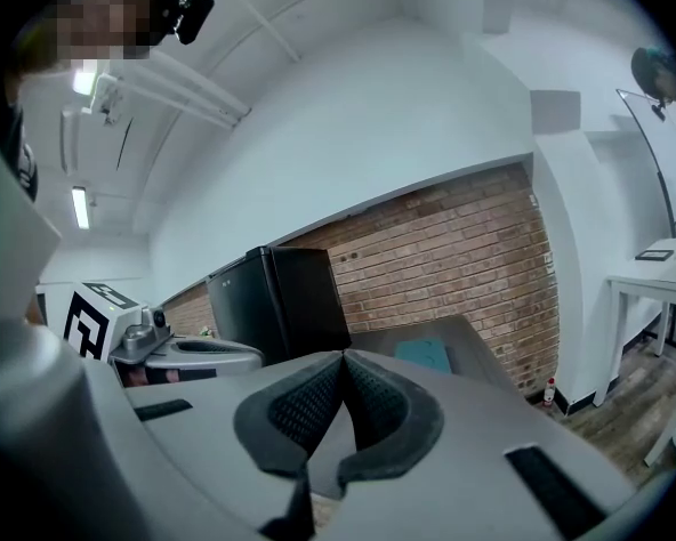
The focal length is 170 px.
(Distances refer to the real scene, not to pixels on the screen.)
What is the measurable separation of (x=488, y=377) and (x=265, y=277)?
64.6 centimetres

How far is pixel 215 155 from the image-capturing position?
1.42m

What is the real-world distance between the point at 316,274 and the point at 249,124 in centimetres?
159.3

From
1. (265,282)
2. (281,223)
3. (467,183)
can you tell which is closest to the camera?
(265,282)

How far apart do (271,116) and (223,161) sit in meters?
0.66

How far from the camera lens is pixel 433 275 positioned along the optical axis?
79.6 cm

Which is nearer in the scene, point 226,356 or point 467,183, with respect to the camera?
point 226,356

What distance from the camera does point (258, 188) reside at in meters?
1.10

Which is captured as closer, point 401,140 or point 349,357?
point 349,357

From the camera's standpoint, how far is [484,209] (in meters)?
0.66

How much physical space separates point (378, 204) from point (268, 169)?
2.640 ft

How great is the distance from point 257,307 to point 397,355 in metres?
0.44

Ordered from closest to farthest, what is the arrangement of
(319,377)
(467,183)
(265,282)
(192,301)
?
(319,377)
(265,282)
(467,183)
(192,301)

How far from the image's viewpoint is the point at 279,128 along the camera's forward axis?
3.349 ft

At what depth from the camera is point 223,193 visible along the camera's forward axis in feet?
4.30

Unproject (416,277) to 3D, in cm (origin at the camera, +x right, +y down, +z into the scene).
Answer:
(40.0, 4.0, 83.3)

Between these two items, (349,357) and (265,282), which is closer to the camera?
(349,357)

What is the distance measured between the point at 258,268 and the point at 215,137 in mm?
2177

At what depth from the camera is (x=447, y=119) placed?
58.3 centimetres

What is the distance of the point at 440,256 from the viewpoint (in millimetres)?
776

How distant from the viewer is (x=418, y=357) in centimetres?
41.8

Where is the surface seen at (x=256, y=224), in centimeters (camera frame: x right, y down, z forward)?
(-56.8, -31.7, 111.5)

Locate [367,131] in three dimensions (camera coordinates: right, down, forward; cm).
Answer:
(14.9, -74.4, 76.0)
